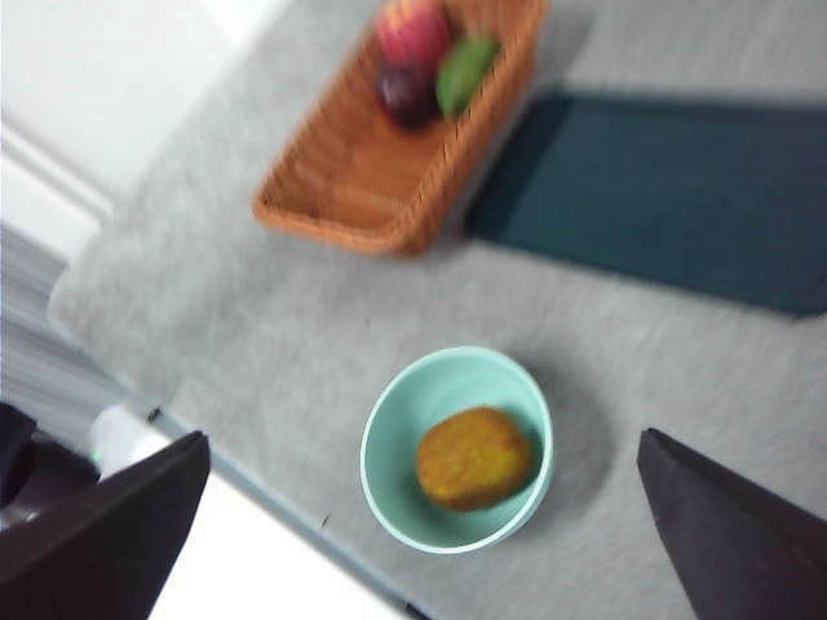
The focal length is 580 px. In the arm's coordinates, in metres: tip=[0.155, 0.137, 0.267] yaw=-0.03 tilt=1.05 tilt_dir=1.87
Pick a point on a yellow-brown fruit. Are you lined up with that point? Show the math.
Yellow-brown fruit: pixel (474, 455)
Going straight down, the gripper lands at: (653, 602)
Offset right in the picture ≈ -0.075 m
Offset up in the picture ≈ 0.075 m
Picture right, in the arm's axes = (cos(yaw), sin(yaw)) = (cos(-0.03), sin(-0.03)) = (1.000, -0.030)
Picture up, in the arm's axes = (-sin(yaw), cos(yaw)) = (0.030, 1.000)
Move = offset right × picture right + offset up × picture up = -0.075 × (1.000, -0.030) + 0.075 × (0.030, 1.000) = (-0.073, 0.077) m
Goal = tip + move = (0.155, 0.137) + (-0.073, 0.077) = (0.082, 0.214) m
Distance to move = √((-0.073)² + 0.077²) = 0.106 m
Lined up (within 0.02 m)? 0.106 ≥ 0.02, so no
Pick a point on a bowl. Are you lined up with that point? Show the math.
Bowl: pixel (389, 472)
Going straight down, the gripper lands at: (653, 602)
Offset right in the picture ≈ -0.135 m
Offset up in the picture ≈ 0.075 m
Picture right, in the arm's axes = (cos(yaw), sin(yaw)) = (cos(-0.03), sin(-0.03)) = (1.000, -0.030)
Picture up, in the arm's axes = (-sin(yaw), cos(yaw)) = (0.030, 1.000)
Move = offset right × picture right + offset up × picture up = -0.135 × (1.000, -0.030) + 0.075 × (0.030, 1.000) = (-0.133, 0.079) m
Goal = tip + move = (0.155, 0.137) + (-0.133, 0.079) = (0.022, 0.216) m
Distance to move = √((-0.133)² + 0.079²) = 0.155 m
Lined up (within 0.02 m)? 0.155 ≥ 0.02, so no
